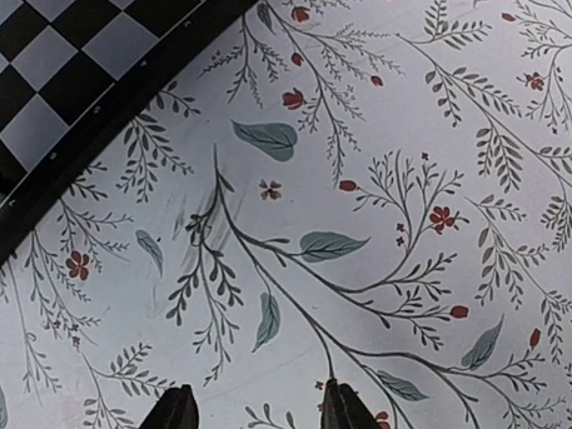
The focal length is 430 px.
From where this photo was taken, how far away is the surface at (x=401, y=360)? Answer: 192 mm
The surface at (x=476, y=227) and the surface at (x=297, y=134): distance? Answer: 104 mm
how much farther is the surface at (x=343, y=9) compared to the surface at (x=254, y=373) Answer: 38 mm
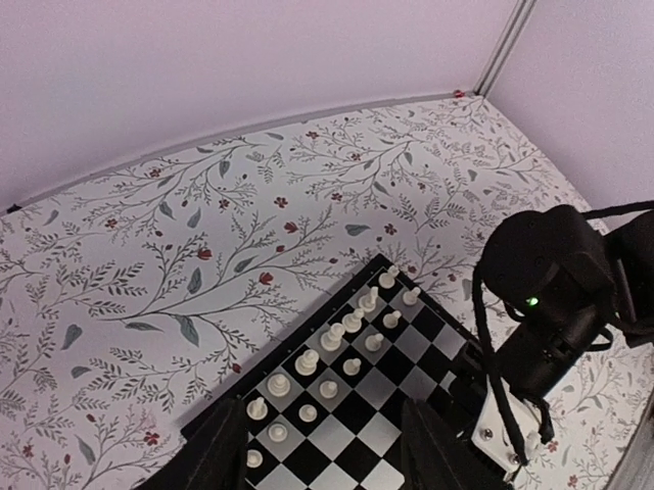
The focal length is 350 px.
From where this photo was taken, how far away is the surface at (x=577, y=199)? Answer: 595 mm
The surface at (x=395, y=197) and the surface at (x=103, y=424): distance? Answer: 444 mm
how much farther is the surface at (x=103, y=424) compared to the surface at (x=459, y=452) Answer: 184 mm
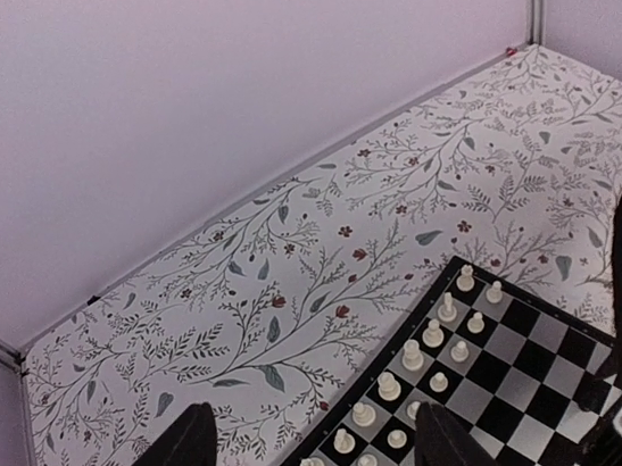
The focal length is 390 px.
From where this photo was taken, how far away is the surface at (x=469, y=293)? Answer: 355 mm
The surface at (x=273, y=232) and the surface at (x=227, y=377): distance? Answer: 196 mm
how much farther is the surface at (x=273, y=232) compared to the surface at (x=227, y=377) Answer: 117 mm
